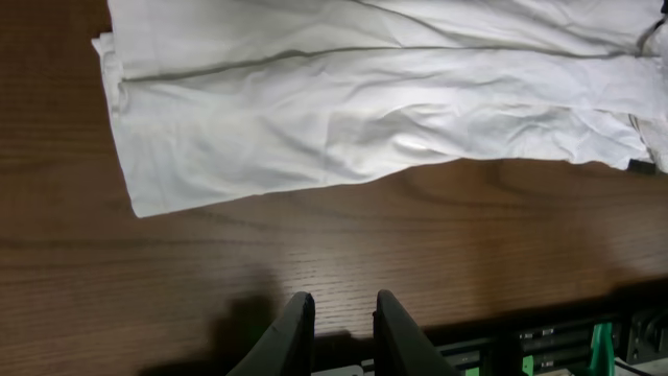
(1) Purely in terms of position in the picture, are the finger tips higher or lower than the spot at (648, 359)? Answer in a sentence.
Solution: The finger tips are higher in the picture.
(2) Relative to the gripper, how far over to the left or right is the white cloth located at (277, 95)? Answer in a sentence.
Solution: It's 0.044 m left.
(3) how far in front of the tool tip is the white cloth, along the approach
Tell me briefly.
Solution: 0.188 m forward.
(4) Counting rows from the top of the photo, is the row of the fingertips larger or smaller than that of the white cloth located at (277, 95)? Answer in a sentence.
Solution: The row number is larger for the fingertips.
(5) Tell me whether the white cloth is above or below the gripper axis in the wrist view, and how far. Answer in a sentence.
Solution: Offset is 0.023 m up.
